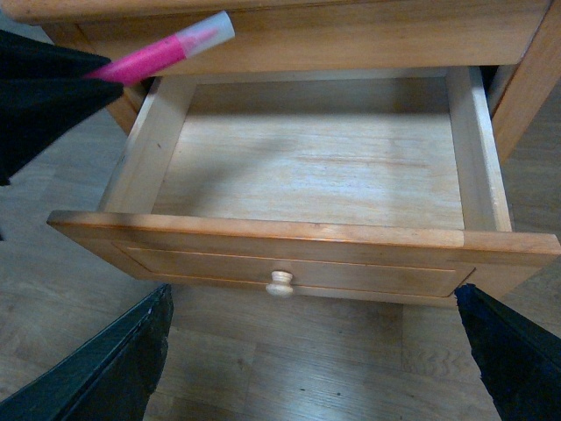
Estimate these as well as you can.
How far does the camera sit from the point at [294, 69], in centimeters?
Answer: 31.4 centimeters
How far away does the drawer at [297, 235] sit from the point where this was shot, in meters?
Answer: 0.238 meters
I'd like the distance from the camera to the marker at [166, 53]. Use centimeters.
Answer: 19.9 centimeters
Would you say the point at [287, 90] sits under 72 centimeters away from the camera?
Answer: yes
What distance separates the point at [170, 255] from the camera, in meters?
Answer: 0.305 meters
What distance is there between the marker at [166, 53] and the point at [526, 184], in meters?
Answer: 0.708 meters
